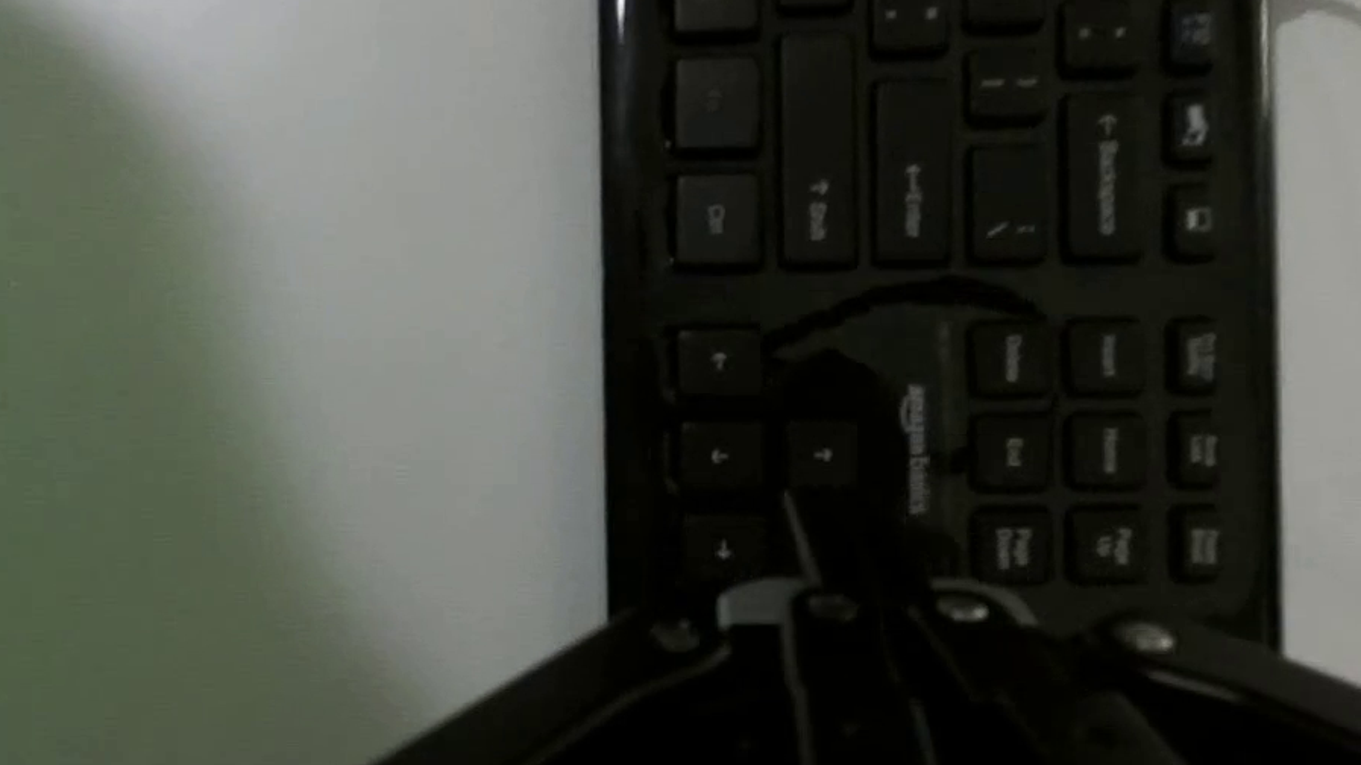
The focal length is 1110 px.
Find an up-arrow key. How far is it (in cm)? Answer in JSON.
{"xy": [826, 451], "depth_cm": 22.5}
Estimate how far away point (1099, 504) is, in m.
0.227
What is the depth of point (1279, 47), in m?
0.237
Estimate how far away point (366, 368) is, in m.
0.233
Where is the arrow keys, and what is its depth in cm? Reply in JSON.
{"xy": [721, 454], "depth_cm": 22.5}
